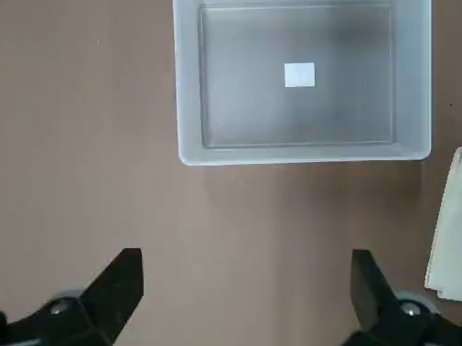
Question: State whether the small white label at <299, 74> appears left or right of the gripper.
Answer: right

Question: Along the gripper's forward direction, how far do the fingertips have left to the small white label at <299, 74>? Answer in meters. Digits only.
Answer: 0.410

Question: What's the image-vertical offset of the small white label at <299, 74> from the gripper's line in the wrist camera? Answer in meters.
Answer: up: 0.100

